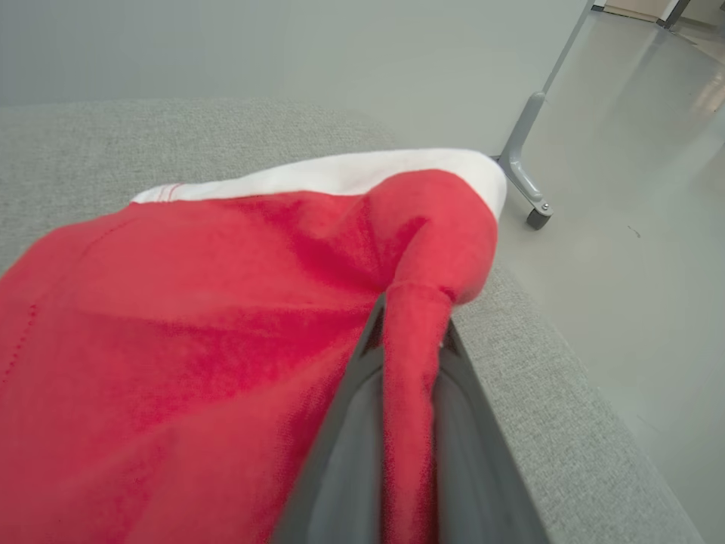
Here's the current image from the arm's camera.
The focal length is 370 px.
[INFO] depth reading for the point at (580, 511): 147 millimeters
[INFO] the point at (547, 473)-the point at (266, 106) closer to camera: the point at (547, 473)
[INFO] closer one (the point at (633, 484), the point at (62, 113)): the point at (633, 484)
